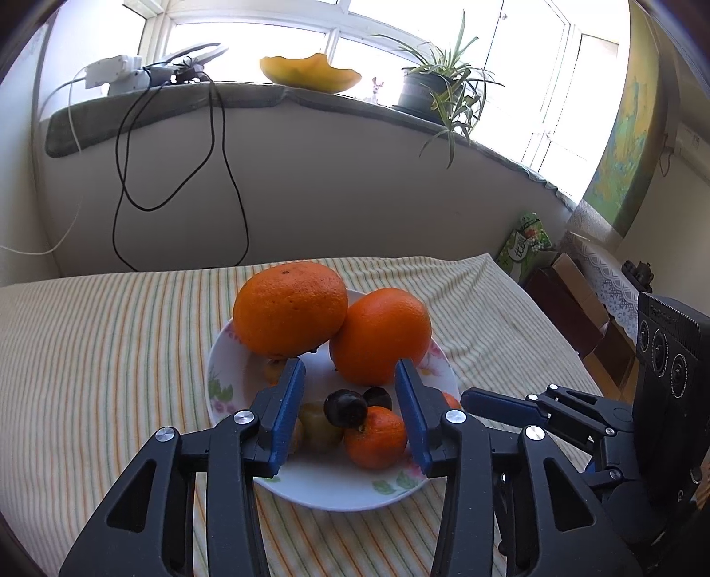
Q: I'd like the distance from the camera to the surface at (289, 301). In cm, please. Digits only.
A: 14.1
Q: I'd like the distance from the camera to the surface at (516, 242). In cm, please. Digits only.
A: 71.1
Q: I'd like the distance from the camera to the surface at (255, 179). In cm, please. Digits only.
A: 38.5
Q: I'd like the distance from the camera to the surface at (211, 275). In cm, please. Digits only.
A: 25.1
